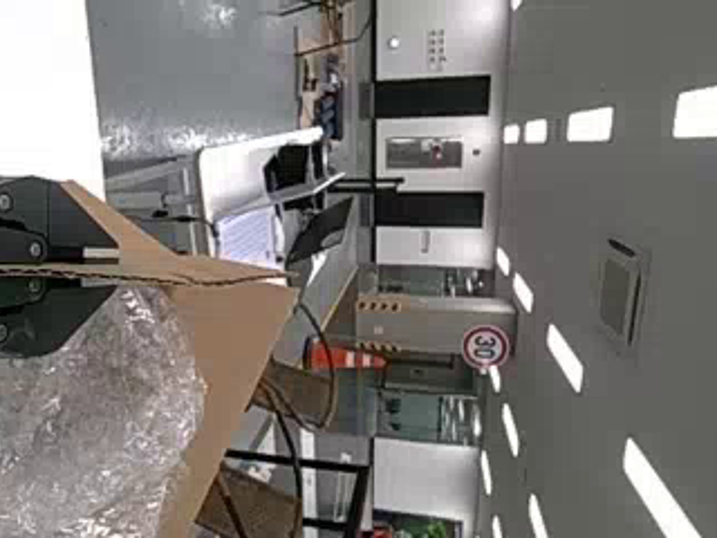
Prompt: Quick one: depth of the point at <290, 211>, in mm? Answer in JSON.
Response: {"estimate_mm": 1621}

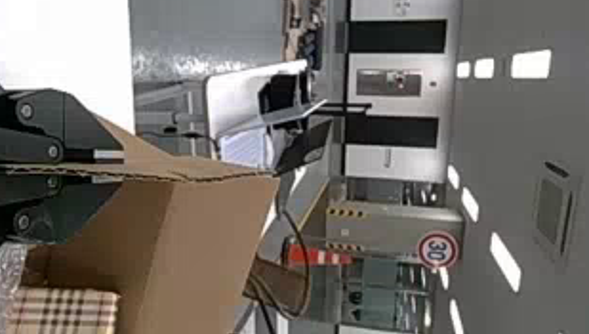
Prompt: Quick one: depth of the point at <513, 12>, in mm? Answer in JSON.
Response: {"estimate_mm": 5350}

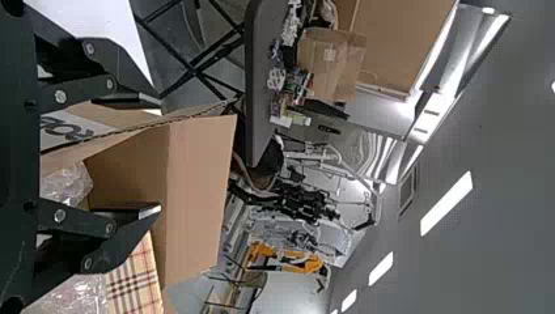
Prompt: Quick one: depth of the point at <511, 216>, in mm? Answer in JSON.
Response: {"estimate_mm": 2428}

